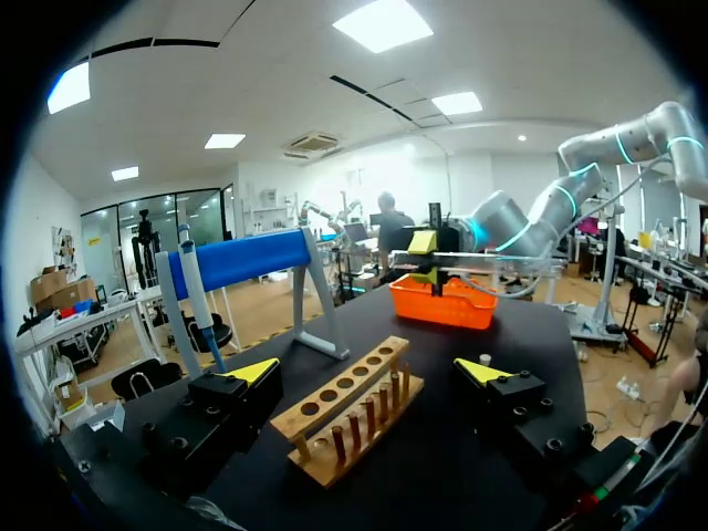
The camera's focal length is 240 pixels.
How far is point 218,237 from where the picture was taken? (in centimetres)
501 centimetres
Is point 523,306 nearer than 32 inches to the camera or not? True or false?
true
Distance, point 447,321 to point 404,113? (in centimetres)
342 centimetres
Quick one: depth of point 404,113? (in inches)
112 inches
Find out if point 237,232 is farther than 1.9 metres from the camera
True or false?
true
